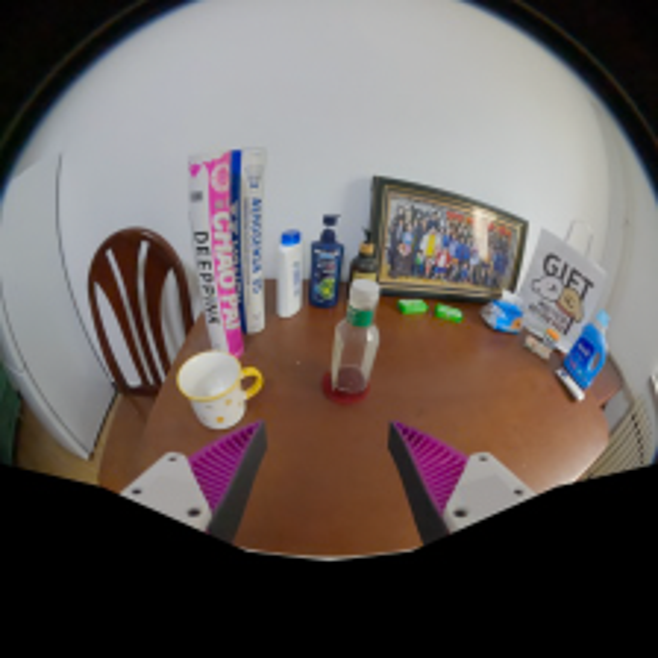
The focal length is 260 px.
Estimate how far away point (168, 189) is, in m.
0.56
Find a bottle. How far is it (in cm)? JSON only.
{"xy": [356, 336], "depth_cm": 35.7}
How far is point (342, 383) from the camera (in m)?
0.42
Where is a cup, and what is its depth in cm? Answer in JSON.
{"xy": [210, 380], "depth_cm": 38.8}
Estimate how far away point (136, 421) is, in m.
0.65
